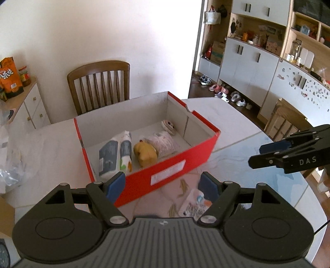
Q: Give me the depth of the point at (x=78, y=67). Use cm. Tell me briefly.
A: Depth: 85.3 cm.
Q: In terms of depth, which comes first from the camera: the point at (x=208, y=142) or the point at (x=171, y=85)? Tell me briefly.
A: The point at (x=208, y=142) is the nearer one.
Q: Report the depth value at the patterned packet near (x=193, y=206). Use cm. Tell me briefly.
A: Maybe 29.3 cm.
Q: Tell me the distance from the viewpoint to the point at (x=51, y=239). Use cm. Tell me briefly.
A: 3.8 cm or so.
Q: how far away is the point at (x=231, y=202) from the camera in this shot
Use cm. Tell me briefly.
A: Roughly 7.3 cm.
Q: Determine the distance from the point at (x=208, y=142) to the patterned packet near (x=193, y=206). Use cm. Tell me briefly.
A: It comes to 13.7 cm.
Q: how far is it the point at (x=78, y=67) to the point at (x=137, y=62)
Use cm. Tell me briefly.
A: Roughly 44.5 cm.
